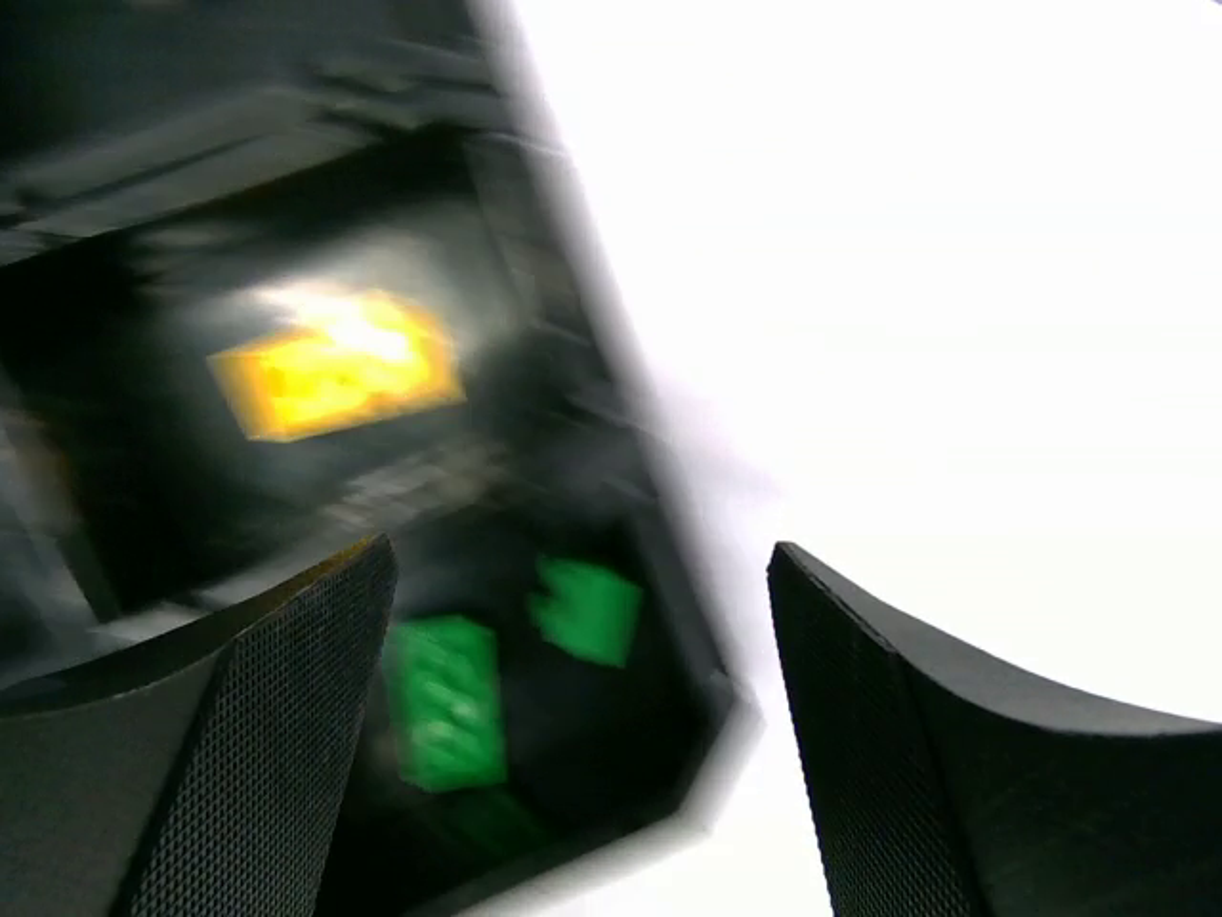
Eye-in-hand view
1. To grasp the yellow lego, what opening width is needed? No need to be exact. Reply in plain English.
Around 5 centimeters, I'd say.
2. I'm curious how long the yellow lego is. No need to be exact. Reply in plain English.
Around 9 centimeters, longest side.
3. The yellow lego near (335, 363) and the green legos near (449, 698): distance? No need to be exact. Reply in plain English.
Just about 14 centimeters.
